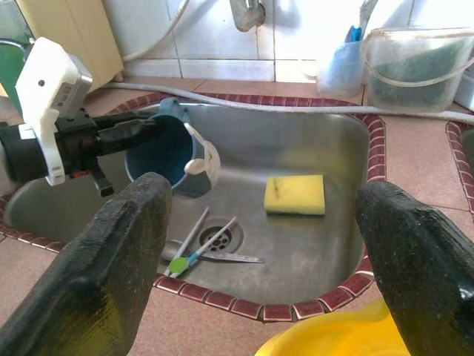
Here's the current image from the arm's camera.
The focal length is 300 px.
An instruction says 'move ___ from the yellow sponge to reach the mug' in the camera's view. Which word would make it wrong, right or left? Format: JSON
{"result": "right"}
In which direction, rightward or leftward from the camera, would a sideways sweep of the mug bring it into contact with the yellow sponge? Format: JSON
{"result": "rightward"}
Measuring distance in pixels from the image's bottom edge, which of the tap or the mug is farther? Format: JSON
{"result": "the tap"}
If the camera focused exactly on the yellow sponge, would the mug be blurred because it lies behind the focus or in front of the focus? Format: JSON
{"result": "in front of the focus"}
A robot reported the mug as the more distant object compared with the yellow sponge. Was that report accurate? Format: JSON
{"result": "no"}
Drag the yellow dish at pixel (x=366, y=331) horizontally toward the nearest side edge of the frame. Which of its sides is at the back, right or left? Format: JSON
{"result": "left"}
